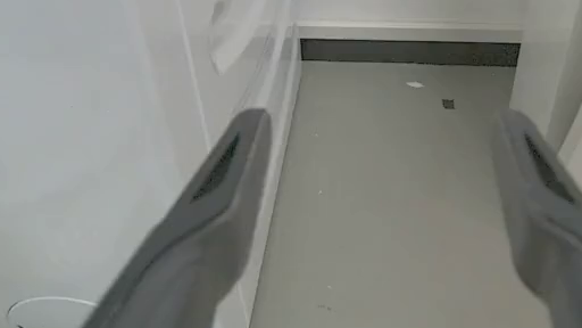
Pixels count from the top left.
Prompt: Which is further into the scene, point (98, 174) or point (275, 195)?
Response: Point (275, 195).

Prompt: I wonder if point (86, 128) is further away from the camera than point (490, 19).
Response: No.

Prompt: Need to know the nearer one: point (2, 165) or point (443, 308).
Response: Point (2, 165).

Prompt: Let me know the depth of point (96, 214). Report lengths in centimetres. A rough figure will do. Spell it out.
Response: Thirty-seven centimetres.

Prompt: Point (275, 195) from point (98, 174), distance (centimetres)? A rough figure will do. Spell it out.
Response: Thirty-four centimetres.

